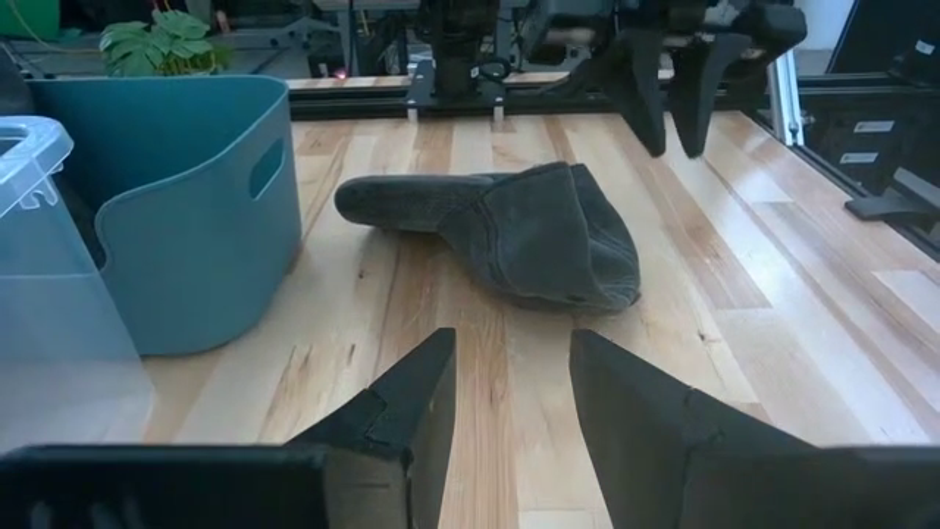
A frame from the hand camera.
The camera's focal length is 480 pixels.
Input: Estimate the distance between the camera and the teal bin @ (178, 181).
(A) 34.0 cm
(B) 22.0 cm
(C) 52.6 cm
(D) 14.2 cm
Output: B
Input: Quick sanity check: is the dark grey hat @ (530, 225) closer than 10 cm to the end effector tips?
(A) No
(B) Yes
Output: A
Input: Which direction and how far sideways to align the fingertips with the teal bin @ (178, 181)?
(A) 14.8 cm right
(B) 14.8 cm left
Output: B
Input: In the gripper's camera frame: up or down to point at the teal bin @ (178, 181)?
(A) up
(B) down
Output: A
